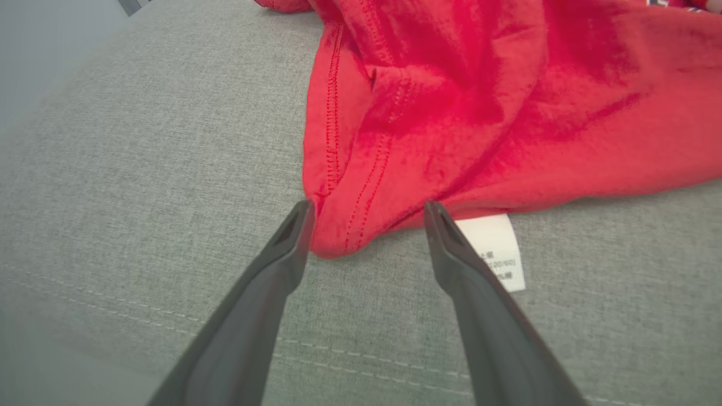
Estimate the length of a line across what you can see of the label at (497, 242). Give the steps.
Actual size ≈ 2.9 cm
Edge pixels: (480, 217), (525, 281)
Size in pixels = √((525 − 480)² + (281 − 217)²) = 78 px
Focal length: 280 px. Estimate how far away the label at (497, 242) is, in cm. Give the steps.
Distance from the camera = focal length × actual size / size in pixels = 280 × 2.9 / 78 = 10.4 cm
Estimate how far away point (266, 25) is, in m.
0.188
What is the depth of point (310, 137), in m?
0.133
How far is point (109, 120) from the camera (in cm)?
15.3
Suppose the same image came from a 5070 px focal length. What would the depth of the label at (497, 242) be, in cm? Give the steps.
Distance from the camera = focal length × actual size / size in pixels = 5070 × 2.9 / 78 = 188.5 cm
